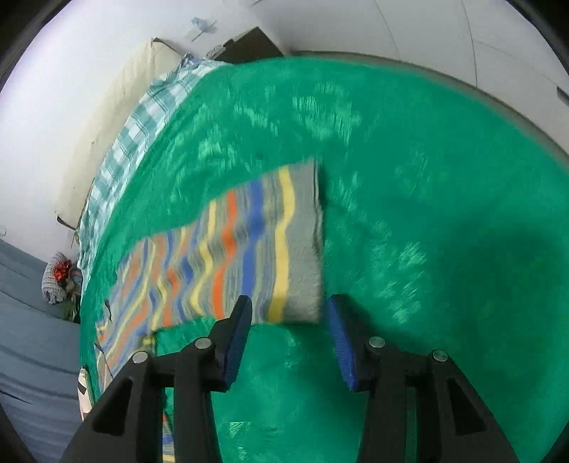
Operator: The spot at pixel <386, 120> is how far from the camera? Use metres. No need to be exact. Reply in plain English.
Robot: From the viewpoint of this photo, the spot at pixel <386, 120> is 0.11 metres away.
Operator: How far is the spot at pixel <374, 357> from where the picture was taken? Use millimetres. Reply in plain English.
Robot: The spot at pixel <374, 357> sits 68 millimetres from the camera.
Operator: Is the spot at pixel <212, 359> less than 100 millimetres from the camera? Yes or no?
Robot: Yes
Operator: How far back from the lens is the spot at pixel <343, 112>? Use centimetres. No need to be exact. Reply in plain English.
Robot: The spot at pixel <343, 112> has a depth from the camera of 13 centimetres.
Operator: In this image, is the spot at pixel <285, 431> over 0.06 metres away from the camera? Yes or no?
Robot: Yes
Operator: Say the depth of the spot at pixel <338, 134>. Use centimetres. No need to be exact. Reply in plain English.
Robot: The spot at pixel <338, 134> appears at a camera distance of 13 centimetres.
